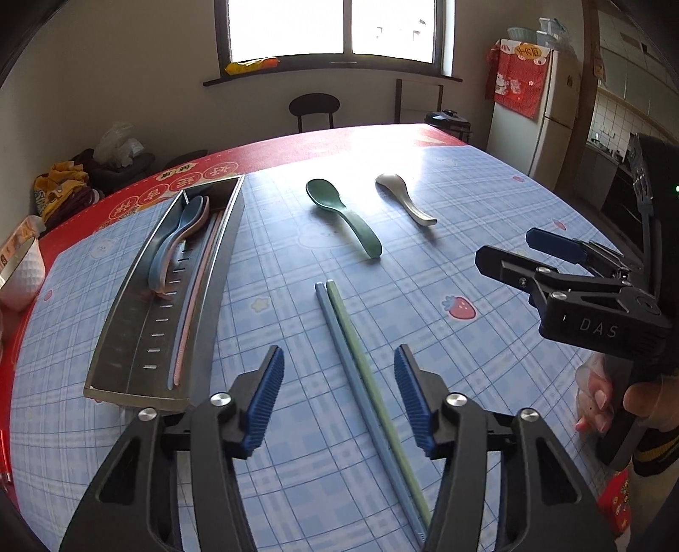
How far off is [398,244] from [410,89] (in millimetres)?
1534

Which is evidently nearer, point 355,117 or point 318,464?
point 318,464

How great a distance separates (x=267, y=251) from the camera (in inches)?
10.13

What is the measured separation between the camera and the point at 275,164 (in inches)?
16.68

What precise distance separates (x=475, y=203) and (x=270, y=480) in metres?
0.390

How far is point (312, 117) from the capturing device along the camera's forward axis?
3.747 feet

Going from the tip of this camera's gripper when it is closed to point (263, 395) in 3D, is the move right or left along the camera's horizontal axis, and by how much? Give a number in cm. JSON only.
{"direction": "left", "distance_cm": 2.6}

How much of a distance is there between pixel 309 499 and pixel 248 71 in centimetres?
139.0

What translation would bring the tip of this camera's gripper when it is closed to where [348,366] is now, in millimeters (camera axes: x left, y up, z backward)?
(-7, -22, -40)

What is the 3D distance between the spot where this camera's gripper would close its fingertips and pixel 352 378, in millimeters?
45

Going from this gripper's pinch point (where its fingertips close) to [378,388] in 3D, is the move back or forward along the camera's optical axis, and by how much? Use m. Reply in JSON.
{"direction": "forward", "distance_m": 0.029}

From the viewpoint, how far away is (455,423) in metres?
0.065

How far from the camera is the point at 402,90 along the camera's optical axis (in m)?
1.218

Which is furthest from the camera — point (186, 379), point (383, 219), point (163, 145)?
point (163, 145)

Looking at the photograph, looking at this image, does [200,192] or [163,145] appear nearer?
[200,192]

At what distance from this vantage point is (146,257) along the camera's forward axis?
207mm

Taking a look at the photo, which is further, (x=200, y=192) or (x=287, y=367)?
(x=200, y=192)

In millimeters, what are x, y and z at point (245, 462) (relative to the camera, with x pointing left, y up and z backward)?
(56, -109, -124)

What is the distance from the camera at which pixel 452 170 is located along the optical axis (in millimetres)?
407

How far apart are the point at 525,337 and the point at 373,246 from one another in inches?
6.42

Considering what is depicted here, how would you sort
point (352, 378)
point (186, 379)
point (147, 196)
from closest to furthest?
1. point (186, 379)
2. point (352, 378)
3. point (147, 196)

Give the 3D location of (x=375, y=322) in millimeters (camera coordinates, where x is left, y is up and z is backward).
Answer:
(-29, -30, -196)

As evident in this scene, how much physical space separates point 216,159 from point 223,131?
2.537 feet

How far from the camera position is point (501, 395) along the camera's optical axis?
14.7 centimetres

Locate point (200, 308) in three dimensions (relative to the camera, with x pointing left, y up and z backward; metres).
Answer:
(0.091, -0.017, -0.156)

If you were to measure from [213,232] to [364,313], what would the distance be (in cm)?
19.6

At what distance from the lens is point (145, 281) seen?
0.203m
